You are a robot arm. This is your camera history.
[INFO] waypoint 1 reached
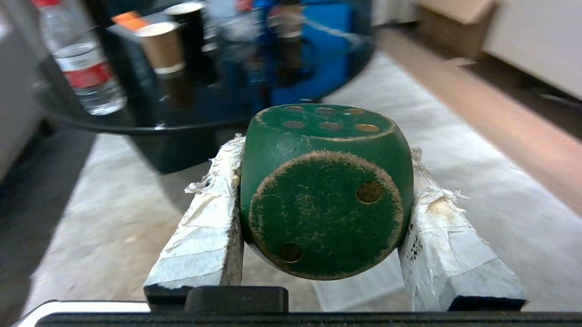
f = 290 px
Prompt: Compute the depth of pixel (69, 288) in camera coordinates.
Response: ~77.8 cm.

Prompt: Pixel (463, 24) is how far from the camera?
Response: ~159.7 cm.

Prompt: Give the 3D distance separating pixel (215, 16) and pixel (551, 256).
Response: ~123.8 cm.

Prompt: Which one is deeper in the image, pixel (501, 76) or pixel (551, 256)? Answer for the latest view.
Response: Pixel (501, 76).

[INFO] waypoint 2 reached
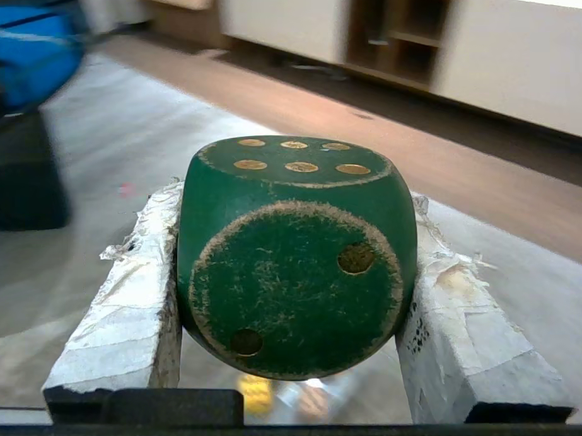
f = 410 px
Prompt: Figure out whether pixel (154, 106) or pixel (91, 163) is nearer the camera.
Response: Pixel (91, 163).

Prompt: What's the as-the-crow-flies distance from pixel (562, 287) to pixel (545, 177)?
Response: ~42.9 cm.

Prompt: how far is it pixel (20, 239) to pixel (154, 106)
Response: ~74.6 cm.

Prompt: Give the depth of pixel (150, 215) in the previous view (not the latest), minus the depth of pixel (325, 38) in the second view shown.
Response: -57.3 cm.

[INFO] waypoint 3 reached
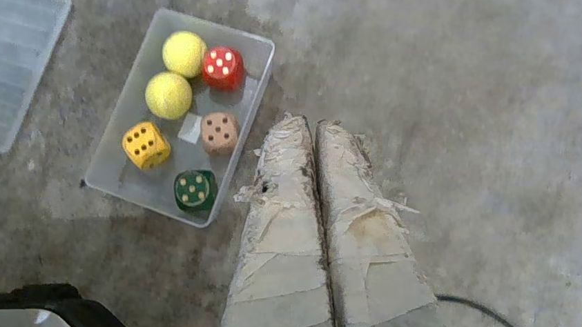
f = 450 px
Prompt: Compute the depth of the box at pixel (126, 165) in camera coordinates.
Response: ~65.6 cm.

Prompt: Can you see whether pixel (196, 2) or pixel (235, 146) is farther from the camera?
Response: Pixel (196, 2).

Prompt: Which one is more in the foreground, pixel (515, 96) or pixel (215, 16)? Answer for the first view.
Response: Pixel (215, 16).

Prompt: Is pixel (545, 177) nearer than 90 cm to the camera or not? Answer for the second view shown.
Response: No.

